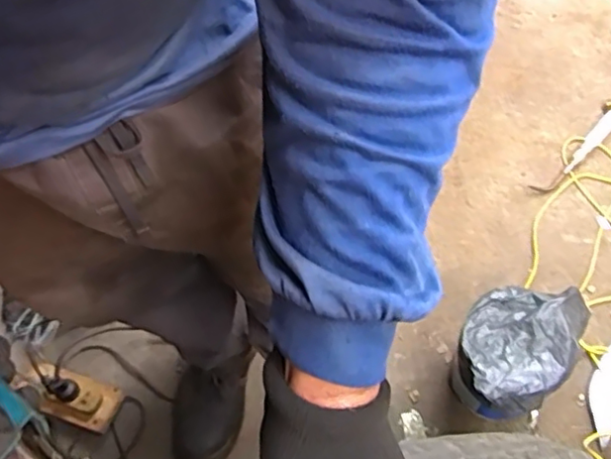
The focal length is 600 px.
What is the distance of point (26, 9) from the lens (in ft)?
0.899

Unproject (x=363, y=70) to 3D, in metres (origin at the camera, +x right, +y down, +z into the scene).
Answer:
(0.025, -0.068, 0.256)

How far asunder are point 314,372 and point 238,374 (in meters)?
0.805

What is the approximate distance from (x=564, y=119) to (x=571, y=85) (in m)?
0.110

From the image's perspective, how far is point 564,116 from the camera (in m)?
1.372

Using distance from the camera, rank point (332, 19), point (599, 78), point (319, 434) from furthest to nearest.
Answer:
point (599, 78)
point (319, 434)
point (332, 19)

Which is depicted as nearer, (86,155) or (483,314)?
(86,155)

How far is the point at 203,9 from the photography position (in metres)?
0.414

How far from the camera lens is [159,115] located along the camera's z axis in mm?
436

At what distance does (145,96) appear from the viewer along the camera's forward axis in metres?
0.415

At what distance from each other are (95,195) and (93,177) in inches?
0.58

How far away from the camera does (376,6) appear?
245 mm

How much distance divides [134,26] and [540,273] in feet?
3.432

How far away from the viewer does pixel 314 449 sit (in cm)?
28.2

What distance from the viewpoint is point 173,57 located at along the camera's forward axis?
41.5 centimetres

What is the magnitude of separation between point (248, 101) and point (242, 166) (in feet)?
0.187

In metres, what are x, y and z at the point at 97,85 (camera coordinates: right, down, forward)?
(-0.124, -0.086, 0.365)

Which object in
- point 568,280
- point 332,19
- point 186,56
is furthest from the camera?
point 568,280

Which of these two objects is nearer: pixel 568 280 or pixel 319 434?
pixel 319 434

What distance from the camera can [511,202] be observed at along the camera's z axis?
1.277m

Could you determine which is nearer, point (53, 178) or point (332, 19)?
point (332, 19)

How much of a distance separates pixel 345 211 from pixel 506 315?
0.759m

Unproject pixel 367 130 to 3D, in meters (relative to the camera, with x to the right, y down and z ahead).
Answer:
(0.028, -0.044, 0.262)
